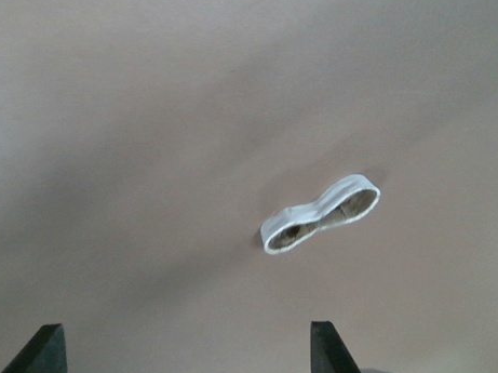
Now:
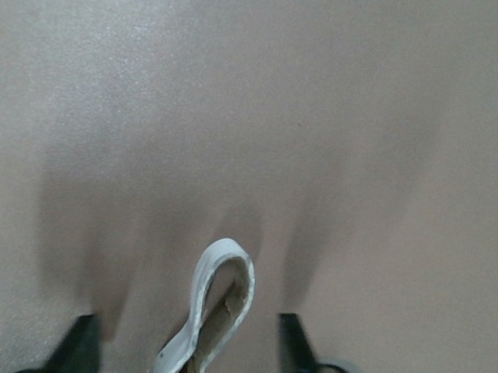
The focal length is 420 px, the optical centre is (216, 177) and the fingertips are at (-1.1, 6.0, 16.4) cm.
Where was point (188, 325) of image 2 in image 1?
[318, 205]
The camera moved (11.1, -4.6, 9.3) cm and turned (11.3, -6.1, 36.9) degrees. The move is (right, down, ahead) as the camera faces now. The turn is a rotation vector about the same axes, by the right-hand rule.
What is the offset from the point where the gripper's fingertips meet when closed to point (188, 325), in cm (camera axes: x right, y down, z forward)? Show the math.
Match in image 1: (318, 205)
Lens distortion: small
Without the rotation = (318, 205) rotated by (-11.3, 6.1, -36.9) degrees = (389, 201)
Parallax in x = 389 - 188 = 201 px
Pixels from centre = 389 - 216 = 173 px
Depth = (focal length * move right - pixels from centre * move ahead) / parallax = (420 * 11.1 - 173 * 9.3) / 201 = (4662 - 1608.9) / 201 = 3053.1 / 201 = 15.2 cm
Right of the camera = (x - centre x) * depth / focal length = (188 - 216) * 15.2 / 420 = -1.0 cm
Down from the camera = (y - centre y) * depth / focal length = (325 - 177) * 15.2 / 420 = 5.4 cm
From the fingertips = (right, down, depth) - fingertips = (-1.0, 5.4, 15.2) - (-1.1, 6.0, 16.4) = (0.1, -0.6, -1.2) cm
Between the fingers? yes
